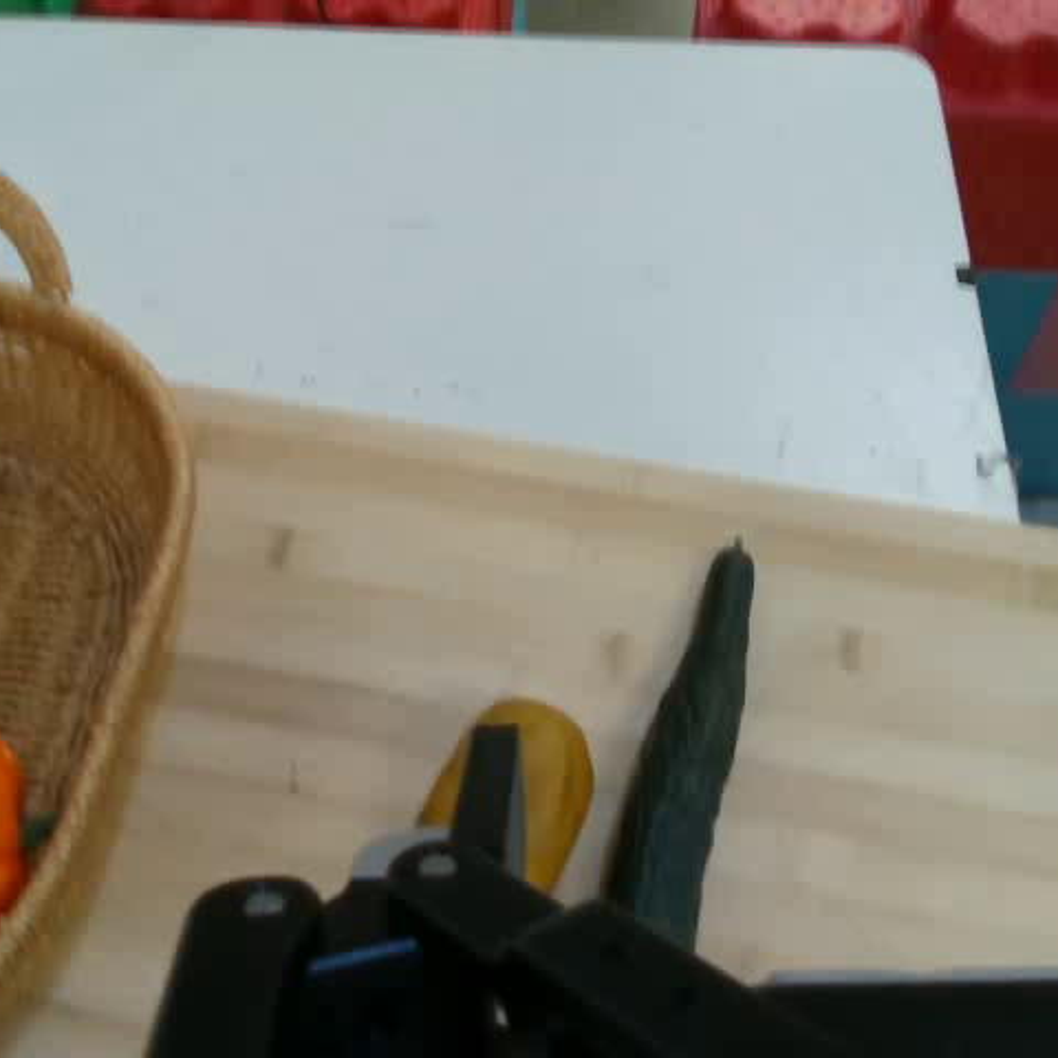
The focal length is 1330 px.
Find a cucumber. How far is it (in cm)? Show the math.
Pixel: (688, 748)
Endpoints: (651, 730), (735, 748)
Size in pixels = √((735 − 651)² + (748 − 730)²) = 86 px
True size ≈ 3.2 cm
Distance from the camera = focal length × true size ÷ size in pixels = 1330 × 3.2 ÷ 86 = 49.5 cm
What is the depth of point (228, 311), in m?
0.659
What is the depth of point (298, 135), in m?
0.735
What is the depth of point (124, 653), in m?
0.455
